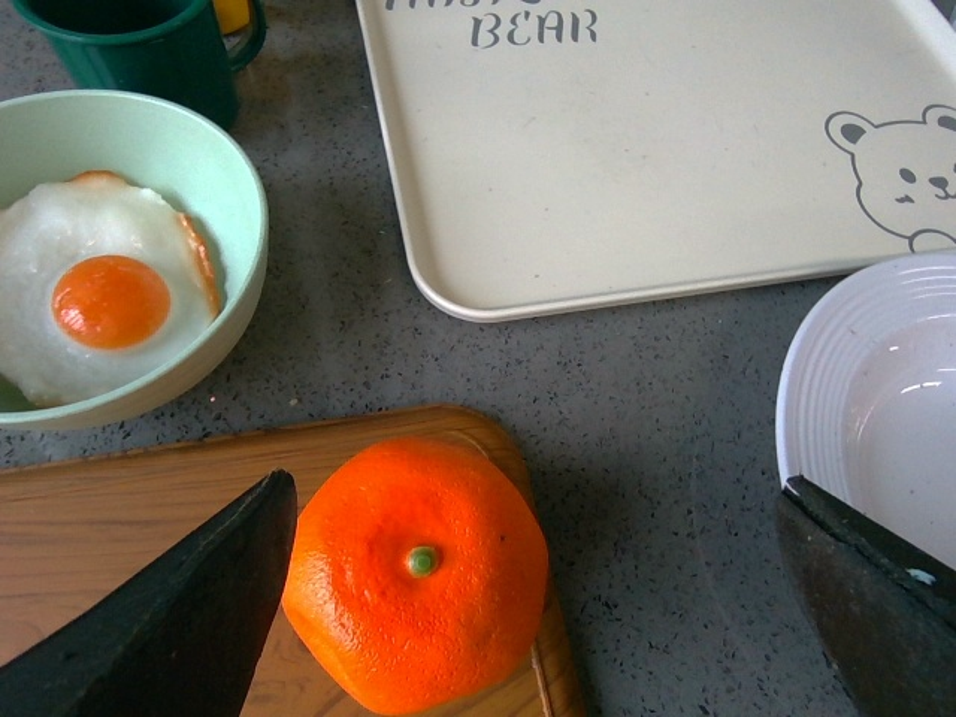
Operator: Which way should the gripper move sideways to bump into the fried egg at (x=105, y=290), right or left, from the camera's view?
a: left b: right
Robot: a
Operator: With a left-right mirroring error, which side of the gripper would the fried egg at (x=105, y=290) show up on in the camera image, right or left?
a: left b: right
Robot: b
